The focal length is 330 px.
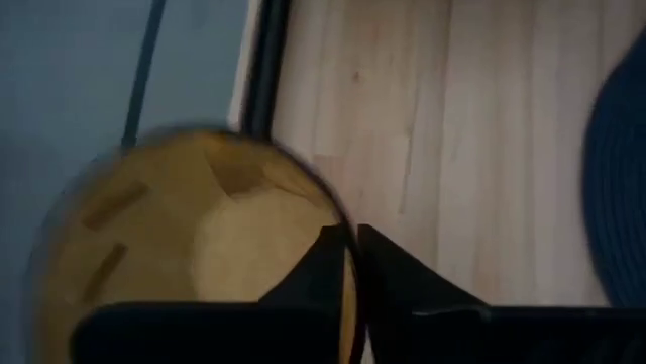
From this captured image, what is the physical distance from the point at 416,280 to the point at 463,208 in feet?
0.533

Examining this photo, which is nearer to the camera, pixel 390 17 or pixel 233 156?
pixel 233 156

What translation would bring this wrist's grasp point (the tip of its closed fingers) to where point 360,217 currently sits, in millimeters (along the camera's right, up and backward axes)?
(15, -4, -119)

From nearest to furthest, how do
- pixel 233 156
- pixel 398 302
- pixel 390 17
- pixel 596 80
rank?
pixel 398 302, pixel 233 156, pixel 596 80, pixel 390 17

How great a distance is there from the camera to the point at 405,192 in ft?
0.737

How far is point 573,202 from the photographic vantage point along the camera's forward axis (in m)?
0.197

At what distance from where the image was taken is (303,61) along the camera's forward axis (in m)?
0.270

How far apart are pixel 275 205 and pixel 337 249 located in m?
0.050

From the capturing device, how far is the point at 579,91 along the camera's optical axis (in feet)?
0.687

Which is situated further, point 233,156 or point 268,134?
point 268,134

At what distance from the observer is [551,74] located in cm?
21.7

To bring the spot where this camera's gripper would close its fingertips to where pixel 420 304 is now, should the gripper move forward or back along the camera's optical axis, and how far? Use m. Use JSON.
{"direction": "back", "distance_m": 0.051}

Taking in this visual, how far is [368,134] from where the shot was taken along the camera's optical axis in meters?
0.241

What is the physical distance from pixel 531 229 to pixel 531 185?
2.8 centimetres

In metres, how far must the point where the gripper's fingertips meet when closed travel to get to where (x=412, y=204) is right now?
0.123

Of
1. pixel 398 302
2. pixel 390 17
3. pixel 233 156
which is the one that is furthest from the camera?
pixel 390 17

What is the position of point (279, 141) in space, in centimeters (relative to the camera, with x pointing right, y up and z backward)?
(-3.6, 3.5, -25.7)

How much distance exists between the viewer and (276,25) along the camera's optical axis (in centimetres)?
26.9

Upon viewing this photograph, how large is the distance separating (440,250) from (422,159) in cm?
6.3

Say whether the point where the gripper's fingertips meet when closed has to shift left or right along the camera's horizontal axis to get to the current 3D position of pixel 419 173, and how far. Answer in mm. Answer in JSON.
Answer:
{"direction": "right", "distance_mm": 55}

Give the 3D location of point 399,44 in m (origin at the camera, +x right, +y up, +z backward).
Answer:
(0.057, 0.108, -0.251)

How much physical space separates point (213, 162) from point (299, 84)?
16.1 cm

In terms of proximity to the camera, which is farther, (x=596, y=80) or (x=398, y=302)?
(x=596, y=80)

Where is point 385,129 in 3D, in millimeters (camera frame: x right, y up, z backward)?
(44, 40, -239)

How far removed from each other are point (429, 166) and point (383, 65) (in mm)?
88

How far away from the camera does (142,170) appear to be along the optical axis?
11.5 centimetres

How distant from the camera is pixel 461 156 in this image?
0.221 metres
